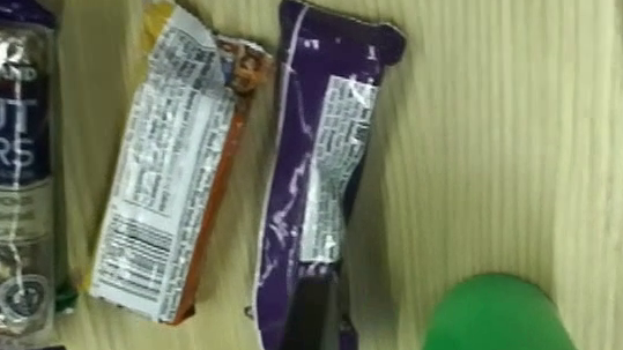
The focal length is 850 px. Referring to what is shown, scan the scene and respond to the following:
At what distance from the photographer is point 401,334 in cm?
36.1

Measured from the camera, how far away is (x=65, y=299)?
0.367m

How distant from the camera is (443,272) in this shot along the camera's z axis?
34.8 centimetres

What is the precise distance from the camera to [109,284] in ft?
1.139

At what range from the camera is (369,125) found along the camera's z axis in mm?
330

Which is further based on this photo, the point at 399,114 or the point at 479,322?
the point at 399,114

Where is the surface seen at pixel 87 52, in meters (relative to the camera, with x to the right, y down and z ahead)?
(-0.085, -0.046, 0.339)

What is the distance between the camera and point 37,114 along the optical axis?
0.319 m

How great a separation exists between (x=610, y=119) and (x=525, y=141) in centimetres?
3.3

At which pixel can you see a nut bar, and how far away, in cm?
[0, 172], 32.2 cm

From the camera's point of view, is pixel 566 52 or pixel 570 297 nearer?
pixel 566 52

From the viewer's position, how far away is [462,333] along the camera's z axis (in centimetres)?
28.8

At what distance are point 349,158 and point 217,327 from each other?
0.105 m

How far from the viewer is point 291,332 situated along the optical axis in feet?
0.440

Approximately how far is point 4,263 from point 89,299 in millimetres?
50

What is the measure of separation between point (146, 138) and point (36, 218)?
5.3 cm

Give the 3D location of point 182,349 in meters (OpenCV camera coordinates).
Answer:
(-0.056, 0.077, 0.378)
